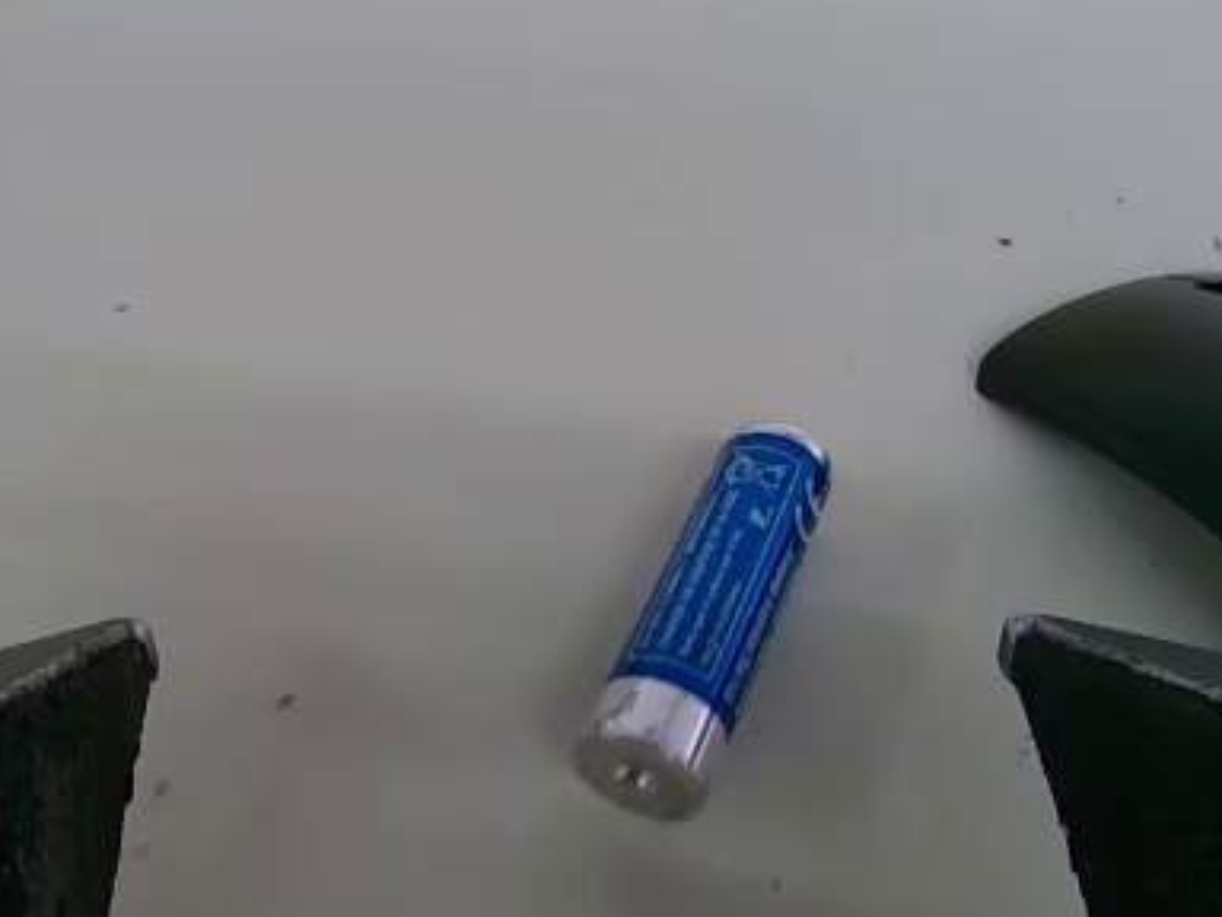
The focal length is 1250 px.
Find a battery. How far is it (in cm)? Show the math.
Location: (708, 616)
Edges: (650, 593), (764, 642)
Size in the image = sqrt((764 - 650)**2 + (642 - 593)**2) = 124 px
True size ~ 1.3 cm
Distance from the camera = focal length * true size / size in the image = 1250 * 1.3 / 124 = 13.1 cm
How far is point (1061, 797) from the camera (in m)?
0.093
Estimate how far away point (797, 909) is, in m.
0.121
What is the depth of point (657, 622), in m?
0.134
